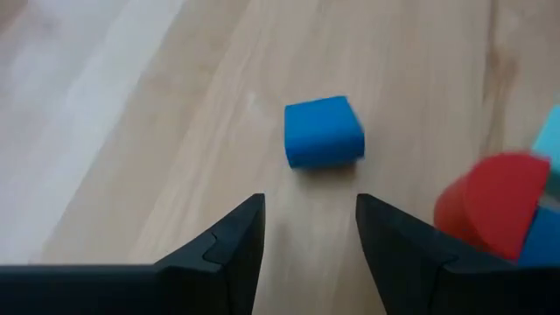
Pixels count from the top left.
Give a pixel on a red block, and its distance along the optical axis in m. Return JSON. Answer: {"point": [490, 206], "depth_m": 0.088}
